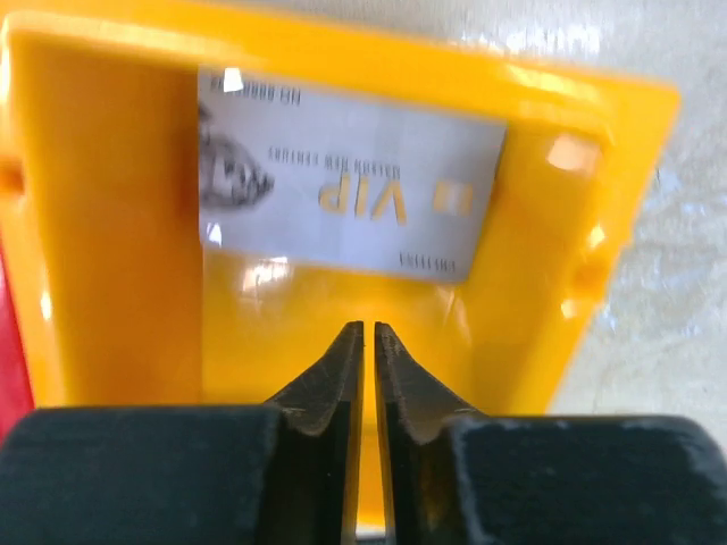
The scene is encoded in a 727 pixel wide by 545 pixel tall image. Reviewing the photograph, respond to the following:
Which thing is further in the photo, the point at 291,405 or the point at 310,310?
the point at 310,310

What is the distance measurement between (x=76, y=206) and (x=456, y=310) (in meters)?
0.119

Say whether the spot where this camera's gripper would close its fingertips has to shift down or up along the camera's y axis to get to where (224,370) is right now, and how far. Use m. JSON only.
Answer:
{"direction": "down", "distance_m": 0.021}

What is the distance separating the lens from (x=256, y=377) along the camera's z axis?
0.622 feet

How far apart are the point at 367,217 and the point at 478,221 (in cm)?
3.4

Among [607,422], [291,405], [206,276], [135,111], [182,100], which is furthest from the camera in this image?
[206,276]

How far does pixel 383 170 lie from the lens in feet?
0.421

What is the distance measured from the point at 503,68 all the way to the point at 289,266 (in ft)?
0.372

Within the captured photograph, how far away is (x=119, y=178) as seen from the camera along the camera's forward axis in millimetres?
103

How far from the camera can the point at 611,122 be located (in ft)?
0.239

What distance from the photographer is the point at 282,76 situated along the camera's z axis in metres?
0.073

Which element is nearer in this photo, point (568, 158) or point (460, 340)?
point (568, 158)

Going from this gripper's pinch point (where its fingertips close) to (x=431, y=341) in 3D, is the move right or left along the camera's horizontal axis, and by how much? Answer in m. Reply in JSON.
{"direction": "right", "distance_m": 0.025}

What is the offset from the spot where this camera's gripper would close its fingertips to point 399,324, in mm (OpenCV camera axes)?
(12, 0, 27)

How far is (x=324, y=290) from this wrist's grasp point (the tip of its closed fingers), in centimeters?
3.1

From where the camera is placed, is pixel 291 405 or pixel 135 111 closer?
pixel 291 405

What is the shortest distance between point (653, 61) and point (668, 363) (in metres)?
0.118

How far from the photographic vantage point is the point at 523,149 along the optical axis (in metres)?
0.113

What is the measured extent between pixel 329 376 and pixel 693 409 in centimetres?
18.0

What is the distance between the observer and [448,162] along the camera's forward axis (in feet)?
0.419

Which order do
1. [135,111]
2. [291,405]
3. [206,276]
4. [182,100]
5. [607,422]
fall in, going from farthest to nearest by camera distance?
1. [206,276]
2. [182,100]
3. [135,111]
4. [291,405]
5. [607,422]

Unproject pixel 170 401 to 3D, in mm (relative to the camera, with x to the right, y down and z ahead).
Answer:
(-73, 44, 160)

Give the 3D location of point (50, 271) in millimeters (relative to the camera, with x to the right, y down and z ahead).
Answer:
(-64, -2, 88)

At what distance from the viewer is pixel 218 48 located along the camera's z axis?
70 millimetres

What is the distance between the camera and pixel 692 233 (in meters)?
0.159

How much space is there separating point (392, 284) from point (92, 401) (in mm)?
102

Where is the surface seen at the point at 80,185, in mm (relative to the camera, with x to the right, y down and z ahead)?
(-59, -19, 90)
